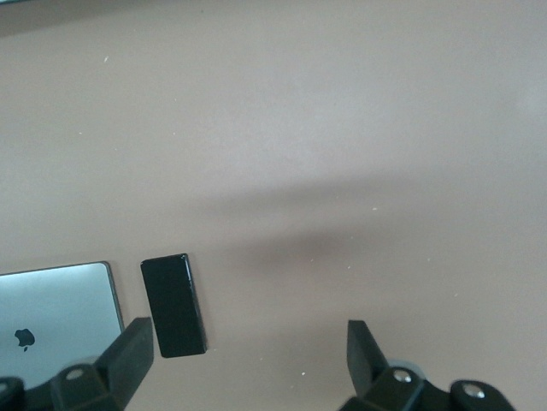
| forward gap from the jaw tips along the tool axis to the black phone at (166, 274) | 32.4 centimeters |
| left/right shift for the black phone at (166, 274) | 15.0 centimeters to the left |
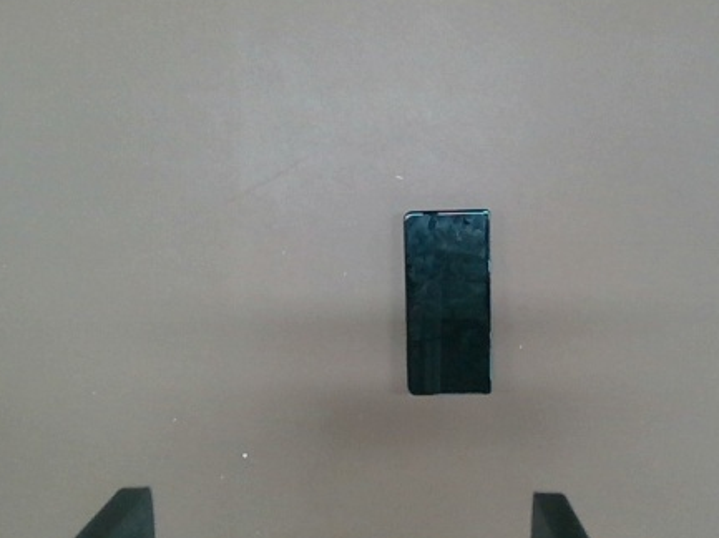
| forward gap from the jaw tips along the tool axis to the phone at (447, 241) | 37.7 centimeters |
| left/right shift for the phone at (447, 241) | 6.1 centimeters to the right |
